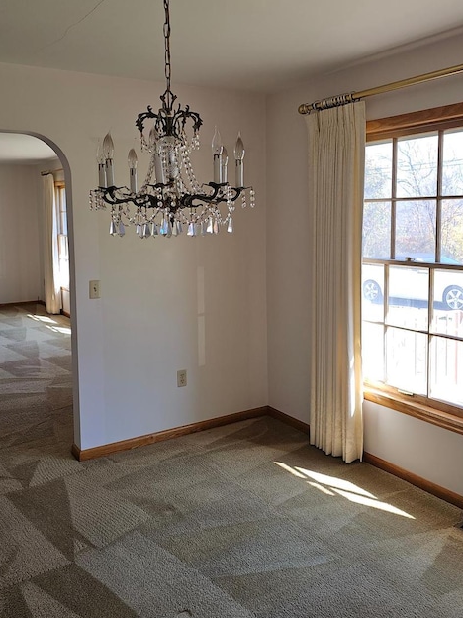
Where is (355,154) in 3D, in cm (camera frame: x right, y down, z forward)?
(78, -97, 347)

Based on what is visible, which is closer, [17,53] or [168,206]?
[168,206]

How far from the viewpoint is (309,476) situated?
3642 millimetres

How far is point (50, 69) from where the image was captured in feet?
11.3

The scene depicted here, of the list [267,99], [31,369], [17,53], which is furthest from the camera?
[31,369]

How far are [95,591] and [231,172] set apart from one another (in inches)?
123

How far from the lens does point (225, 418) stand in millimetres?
4524

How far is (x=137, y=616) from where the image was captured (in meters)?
2.39

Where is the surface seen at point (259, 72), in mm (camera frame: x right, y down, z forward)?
(189, -1579, 3639)

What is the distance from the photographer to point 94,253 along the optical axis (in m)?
3.74

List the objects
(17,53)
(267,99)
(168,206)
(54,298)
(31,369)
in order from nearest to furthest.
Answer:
(168,206) < (17,53) < (267,99) < (31,369) < (54,298)

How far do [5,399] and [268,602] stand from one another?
11.3 ft

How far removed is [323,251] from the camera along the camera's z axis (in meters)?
3.79

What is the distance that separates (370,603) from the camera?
2480 millimetres

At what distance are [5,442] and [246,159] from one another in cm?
280

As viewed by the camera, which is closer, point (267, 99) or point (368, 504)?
point (368, 504)

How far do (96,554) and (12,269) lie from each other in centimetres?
793

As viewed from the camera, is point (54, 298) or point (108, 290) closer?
point (108, 290)

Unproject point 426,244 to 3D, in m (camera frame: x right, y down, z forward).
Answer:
(1.16, -0.39, 3.31)

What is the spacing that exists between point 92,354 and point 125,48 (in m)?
1.97

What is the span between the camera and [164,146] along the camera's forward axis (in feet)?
6.06

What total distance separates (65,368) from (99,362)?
2.34 m

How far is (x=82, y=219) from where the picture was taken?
3670mm
